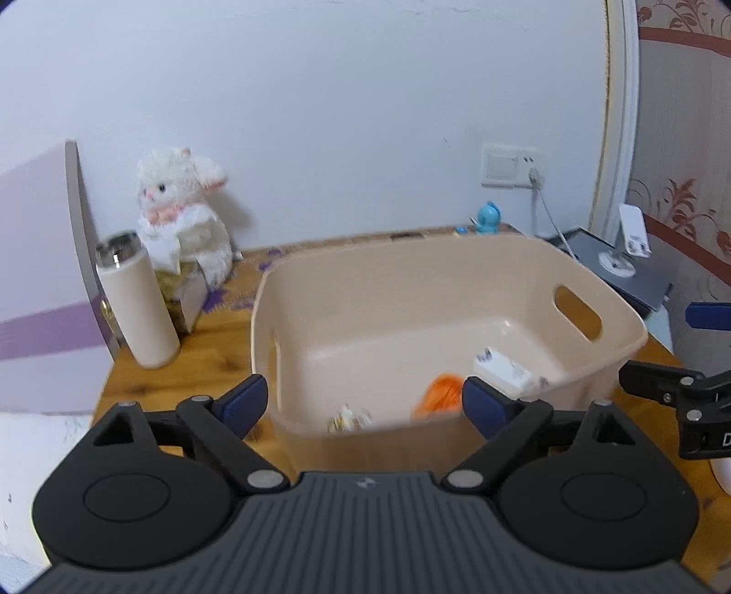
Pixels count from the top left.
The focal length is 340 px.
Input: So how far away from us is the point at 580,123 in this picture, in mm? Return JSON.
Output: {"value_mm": 635}
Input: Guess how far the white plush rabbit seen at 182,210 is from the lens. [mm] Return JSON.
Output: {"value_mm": 443}
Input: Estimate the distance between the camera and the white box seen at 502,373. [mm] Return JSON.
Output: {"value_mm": 325}
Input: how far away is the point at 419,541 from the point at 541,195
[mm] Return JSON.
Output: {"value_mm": 836}
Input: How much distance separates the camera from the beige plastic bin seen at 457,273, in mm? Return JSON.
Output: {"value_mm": 367}
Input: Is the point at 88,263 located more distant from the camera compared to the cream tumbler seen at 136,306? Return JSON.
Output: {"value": true}
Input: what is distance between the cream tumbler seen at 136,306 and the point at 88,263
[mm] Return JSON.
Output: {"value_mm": 317}
